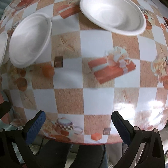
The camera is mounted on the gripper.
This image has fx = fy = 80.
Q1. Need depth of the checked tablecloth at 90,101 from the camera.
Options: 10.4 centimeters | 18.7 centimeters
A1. 18.7 centimeters

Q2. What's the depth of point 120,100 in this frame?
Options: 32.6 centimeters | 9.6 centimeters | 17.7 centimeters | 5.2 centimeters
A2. 17.7 centimeters

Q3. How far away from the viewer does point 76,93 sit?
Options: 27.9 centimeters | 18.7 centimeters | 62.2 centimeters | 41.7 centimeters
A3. 18.7 centimeters

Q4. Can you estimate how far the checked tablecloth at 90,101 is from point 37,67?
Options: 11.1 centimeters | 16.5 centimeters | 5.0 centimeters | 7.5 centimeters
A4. 16.5 centimeters

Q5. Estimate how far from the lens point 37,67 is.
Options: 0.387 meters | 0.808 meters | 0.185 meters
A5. 0.185 meters

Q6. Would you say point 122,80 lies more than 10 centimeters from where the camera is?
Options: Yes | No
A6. Yes

